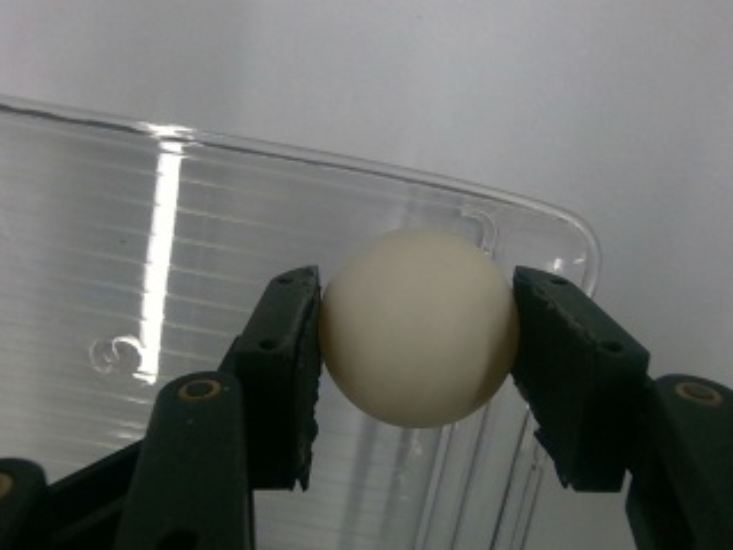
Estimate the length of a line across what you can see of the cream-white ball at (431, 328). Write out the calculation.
Actual span: about 3.4 cm
Endpoints: (321, 328), (518, 328)
Span in the image = 518 - 321 = 197 px
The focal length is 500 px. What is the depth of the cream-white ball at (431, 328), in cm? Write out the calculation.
Depth = focal length * actual span / span in the image = 500 * 3.4 / 197 = 8.6 cm
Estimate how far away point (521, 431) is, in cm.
20.1
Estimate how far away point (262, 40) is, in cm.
16.8
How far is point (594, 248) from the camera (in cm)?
18.5
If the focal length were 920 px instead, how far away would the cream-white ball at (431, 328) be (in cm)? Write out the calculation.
Depth = focal length * actual span / span in the image = 920 * 3.4 / 197 = 15.9 cm
